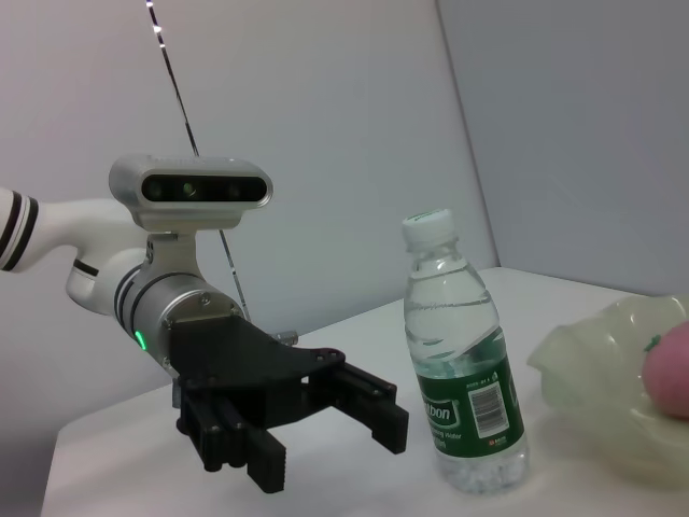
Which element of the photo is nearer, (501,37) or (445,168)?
(501,37)

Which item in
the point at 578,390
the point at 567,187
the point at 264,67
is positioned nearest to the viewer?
the point at 578,390

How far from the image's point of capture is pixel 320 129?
2.784 ft

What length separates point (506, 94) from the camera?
0.778 m

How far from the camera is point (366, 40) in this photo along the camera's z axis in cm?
84.5

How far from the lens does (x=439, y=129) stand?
0.881m

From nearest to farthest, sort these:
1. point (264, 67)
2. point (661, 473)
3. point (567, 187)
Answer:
1. point (661, 473)
2. point (567, 187)
3. point (264, 67)

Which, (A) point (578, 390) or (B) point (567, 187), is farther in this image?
(B) point (567, 187)

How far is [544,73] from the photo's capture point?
2.314 feet

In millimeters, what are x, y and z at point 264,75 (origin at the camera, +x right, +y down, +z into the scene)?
(-110, -232, 825)

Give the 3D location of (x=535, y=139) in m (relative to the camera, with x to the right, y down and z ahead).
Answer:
(0.211, -0.139, 0.753)

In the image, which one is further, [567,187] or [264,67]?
[264,67]

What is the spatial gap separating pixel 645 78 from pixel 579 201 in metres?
0.165

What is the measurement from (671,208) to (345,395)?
16.56 inches

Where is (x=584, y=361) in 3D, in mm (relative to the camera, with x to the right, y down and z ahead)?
(167, 73, 474)

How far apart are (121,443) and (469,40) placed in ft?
1.992

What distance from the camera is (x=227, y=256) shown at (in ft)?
2.784

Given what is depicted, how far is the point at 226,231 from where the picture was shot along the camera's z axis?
0.843m

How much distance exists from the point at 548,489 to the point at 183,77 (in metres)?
0.635

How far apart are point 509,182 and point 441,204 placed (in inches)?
4.08

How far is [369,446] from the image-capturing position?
0.505 meters

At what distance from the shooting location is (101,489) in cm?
55.4

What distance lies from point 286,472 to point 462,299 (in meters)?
0.208
